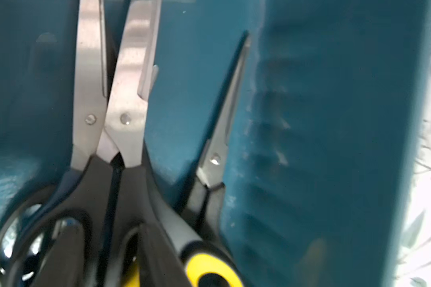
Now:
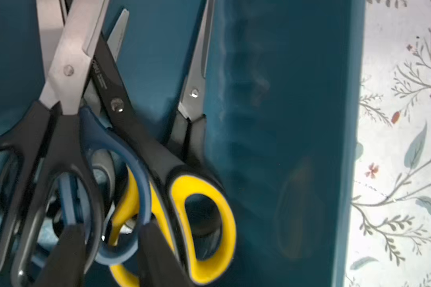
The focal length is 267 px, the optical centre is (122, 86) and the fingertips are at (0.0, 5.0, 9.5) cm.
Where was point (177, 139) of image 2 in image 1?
[193, 208]
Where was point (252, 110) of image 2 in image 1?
[271, 184]
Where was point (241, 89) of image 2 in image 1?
[262, 161]
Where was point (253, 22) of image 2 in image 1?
[283, 97]
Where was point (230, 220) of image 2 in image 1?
out of view
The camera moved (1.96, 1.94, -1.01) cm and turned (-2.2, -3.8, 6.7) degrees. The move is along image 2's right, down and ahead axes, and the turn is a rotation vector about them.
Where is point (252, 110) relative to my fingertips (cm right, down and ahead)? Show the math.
In image 1: (271, 184)
Lens distortion: small
Without the rotation = (271, 184) rotated by (2.2, 3.8, -6.7) degrees = (303, 157)
Parallax in x = 303 - 252 = 51 px
Pixels from centre = 303 - 122 = 181 px
Depth = (focal length * move right - pixels from centre * move ahead) / parallax = (267 * 1.96 - 181 * (-1.01)) / 51 = (523.32 - (-182.81)) / 51 = 706.13 / 51 = 13.8 cm
Right of the camera ~ 6.8 cm
Down from the camera ~ 1.1 cm
From the fingertips = (right, down, depth) - fingertips = (6.8, 1.1, 13.8) - (0.0, 5.0, 9.5) = (6.8, -3.9, 4.3) cm
Is that point where the fingertips would close? no
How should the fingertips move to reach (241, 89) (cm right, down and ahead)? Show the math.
In image 1: (262, 161)
Lens distortion: small
Without the rotation = (262, 161) rotated by (2.2, 3.8, -6.7) degrees = (292, 134)
Parallax in x = 292 - 241 = 51 px
Pixels from centre = 292 - 122 = 170 px
Depth = (focal length * move right - pixels from centre * move ahead) / parallax = (267 * 1.96 - 170 * (-1.01)) / 51 = (523.32 - (-171.7)) / 51 = 695.02 / 51 = 13.6 cm
Right of the camera = (x - centre x) * depth / focal length = (241 - 122) * 13.6 / 267 = 6.1 cm
Down from the camera = (y - centre y) * depth / focal length = (89 - 86) * 13.6 / 267 = 0.2 cm
From the fingertips = (right, down, depth) - fingertips = (6.1, 0.2, 13.6) - (0.0, 5.0, 9.5) = (6.1, -4.8, 4.1) cm
Is that point where the fingertips would close? no
